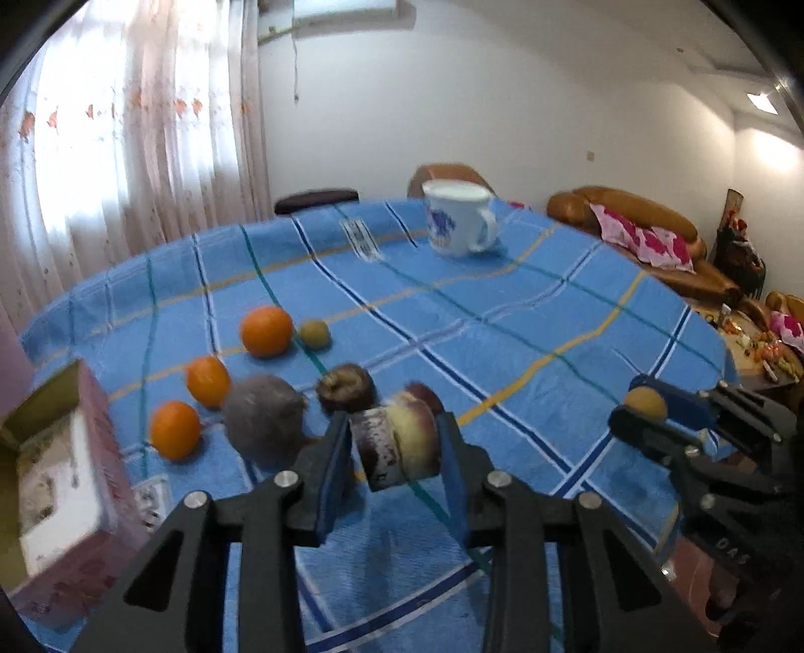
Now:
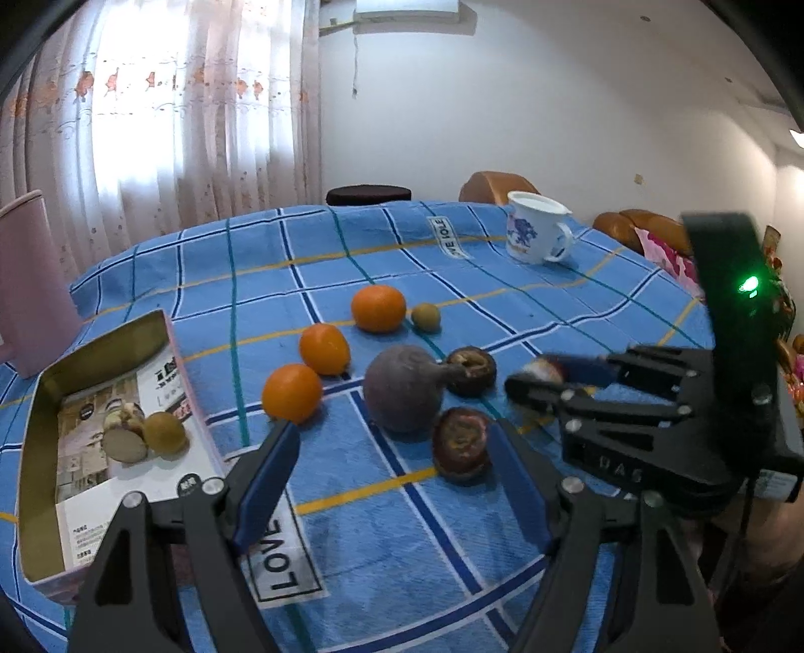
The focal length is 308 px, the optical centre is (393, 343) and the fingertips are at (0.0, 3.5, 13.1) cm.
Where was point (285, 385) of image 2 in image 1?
[166, 424]
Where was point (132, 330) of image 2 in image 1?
[53, 384]
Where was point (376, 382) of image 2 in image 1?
[228, 417]
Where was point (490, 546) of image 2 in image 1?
[344, 586]
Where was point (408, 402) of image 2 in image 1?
[252, 436]
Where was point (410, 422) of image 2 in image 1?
[265, 454]
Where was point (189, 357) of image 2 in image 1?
[111, 397]
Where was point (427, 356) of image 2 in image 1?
[278, 386]
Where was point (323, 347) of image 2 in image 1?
[203, 381]
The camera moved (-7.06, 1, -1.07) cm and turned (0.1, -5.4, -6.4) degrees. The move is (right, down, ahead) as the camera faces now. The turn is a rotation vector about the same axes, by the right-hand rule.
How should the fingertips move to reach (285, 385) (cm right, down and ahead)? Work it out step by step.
In image 1: (166, 424)
Lens distortion: too large to triangulate
Depth ≈ 17.1 cm
Right of the camera ≈ -6.3 cm
Down from the camera ≈ 2.4 cm
From the fingertips = (right, down, depth) - fingertips = (-6.3, 2.4, 17.1) - (0.0, 3.5, 13.1) = (-6.3, -1.1, 4.0) cm
Would the fingertips close on that exact spot? no
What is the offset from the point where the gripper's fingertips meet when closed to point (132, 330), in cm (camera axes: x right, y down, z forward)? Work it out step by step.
In image 1: (53, 384)
Lens distortion: too large to triangulate
Depth ≈ 19.2 cm
Right of the camera ≈ -22.3 cm
Down from the camera ≈ -1.1 cm
From the fingertips = (right, down, depth) - fingertips = (-22.3, -1.1, 19.2) - (0.0, 3.5, 13.1) = (-22.3, -4.6, 6.1) cm
Would the fingertips close on that exact spot? no
